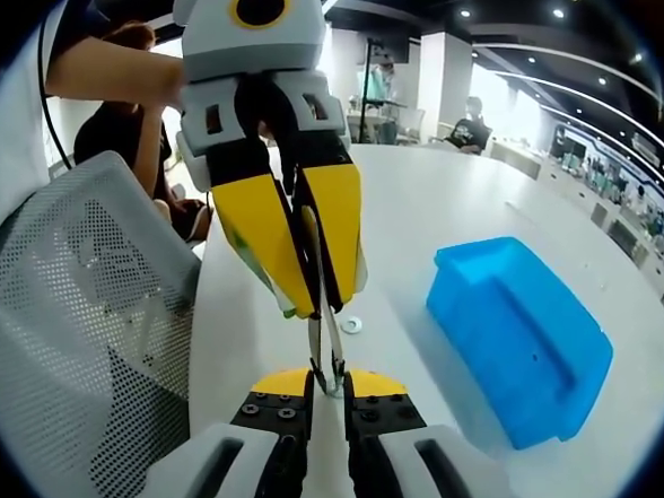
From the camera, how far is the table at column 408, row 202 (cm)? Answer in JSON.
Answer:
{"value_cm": 36.4}
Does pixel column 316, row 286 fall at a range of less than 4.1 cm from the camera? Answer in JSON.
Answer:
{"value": false}
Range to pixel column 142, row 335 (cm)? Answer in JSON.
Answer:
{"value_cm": 13.6}
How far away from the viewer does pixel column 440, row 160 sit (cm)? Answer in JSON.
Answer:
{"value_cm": 64.8}
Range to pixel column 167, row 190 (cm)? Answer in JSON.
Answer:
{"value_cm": 73.4}
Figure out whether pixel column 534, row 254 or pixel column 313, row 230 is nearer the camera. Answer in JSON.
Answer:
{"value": "pixel column 313, row 230"}
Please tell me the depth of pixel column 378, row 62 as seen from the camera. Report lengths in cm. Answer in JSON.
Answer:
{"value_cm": 144.8}
